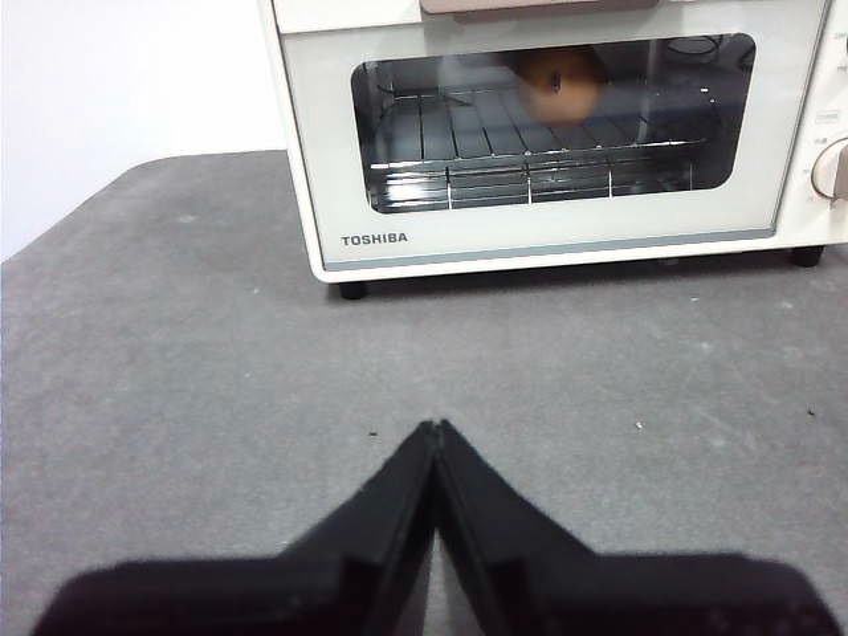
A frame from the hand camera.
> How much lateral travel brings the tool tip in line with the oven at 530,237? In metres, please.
Right 0.062 meters.
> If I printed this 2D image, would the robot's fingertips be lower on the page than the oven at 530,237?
Yes.
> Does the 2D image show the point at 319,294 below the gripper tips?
No.
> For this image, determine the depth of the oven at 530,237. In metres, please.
Around 0.390 meters.
